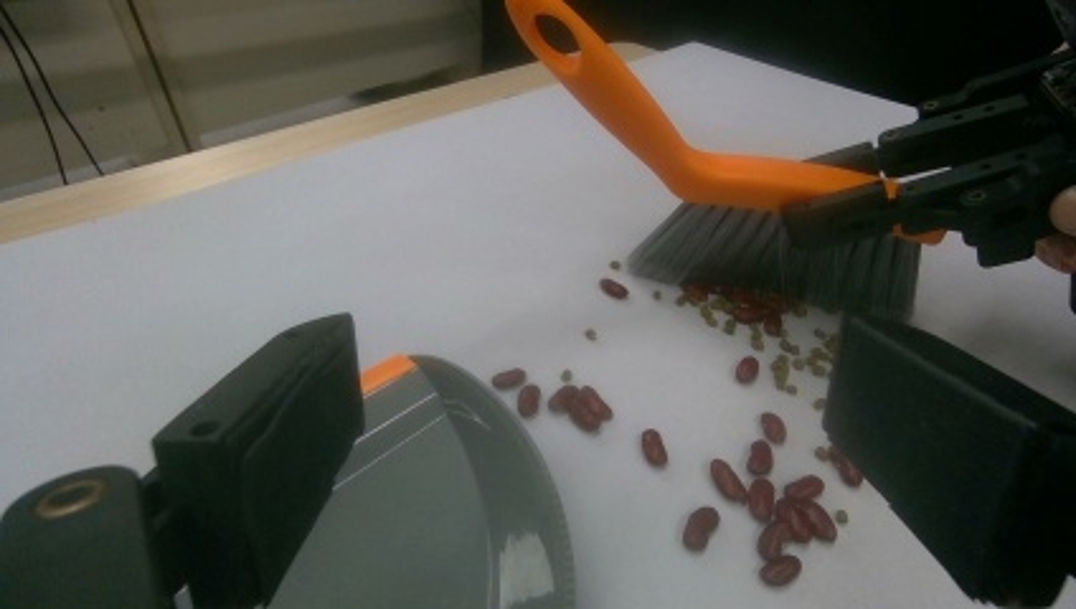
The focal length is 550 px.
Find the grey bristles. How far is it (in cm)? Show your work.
Position in the image: (772, 255)
Opposite edges: (649, 237), (914, 281)
Apparent size = √((914 - 649)² + (281 - 237)²) = 269 px
Actual size ≈ 13.5 cm
Distance = focal length × actual size / apparent size = 550 × 13.5 / 269 = 27.6 cm
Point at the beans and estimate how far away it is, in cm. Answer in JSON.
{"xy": [762, 496], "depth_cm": 19.7}
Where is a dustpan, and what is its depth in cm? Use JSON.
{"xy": [419, 521], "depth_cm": 18.6}
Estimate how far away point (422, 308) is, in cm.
27.0
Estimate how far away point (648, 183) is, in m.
0.376
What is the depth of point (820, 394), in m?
0.240
